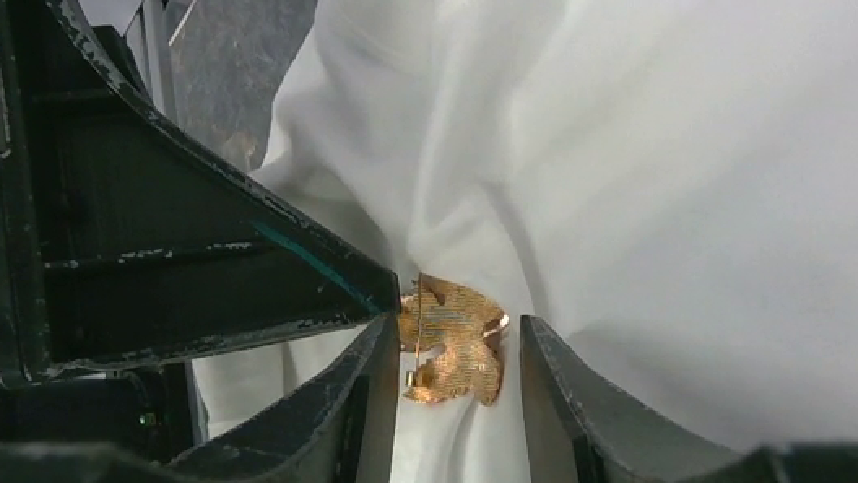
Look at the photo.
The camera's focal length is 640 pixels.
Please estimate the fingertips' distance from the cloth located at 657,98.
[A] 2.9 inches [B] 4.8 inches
[A] 2.9 inches

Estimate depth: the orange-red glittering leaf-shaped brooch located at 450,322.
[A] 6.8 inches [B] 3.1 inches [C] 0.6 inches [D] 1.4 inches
[A] 6.8 inches

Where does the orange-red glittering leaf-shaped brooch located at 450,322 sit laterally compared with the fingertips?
left by 0.1 inches

